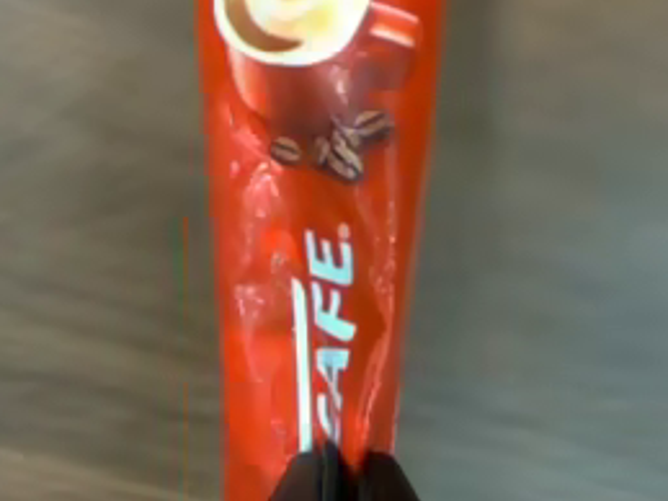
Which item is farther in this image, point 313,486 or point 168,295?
point 168,295

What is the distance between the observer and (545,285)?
0.127 metres

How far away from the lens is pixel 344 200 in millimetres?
80

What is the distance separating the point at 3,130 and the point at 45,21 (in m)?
0.015

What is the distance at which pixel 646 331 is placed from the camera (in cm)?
13.2

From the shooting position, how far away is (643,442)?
0.454 ft

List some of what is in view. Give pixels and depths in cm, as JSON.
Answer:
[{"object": "red coffee sachet", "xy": [315, 109], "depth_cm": 7.8}]

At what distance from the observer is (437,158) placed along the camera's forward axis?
0.390ft

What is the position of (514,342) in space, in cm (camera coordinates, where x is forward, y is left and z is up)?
(13.0, -2.8, -1.4)

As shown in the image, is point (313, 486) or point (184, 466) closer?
point (313, 486)

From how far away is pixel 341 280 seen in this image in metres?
0.083

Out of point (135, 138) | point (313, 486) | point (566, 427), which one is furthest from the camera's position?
point (566, 427)

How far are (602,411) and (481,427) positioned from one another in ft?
0.066

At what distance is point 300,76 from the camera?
0.077m

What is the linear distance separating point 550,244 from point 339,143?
0.188 feet

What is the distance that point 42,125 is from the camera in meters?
0.110

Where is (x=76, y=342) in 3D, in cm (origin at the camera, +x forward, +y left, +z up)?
(12.0, 3.6, -1.3)

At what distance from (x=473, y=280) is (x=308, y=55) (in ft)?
0.192
